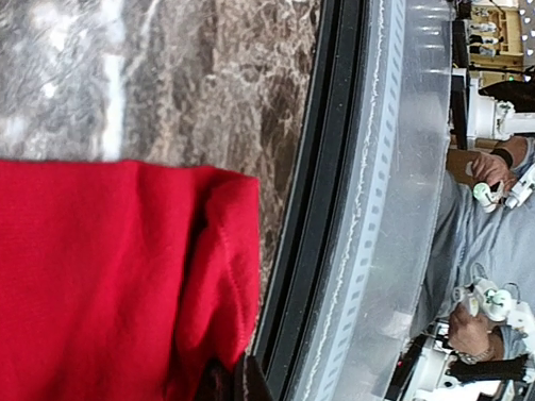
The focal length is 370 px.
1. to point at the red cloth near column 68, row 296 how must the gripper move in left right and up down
Left: 0.033 metres, up: 0.037 metres
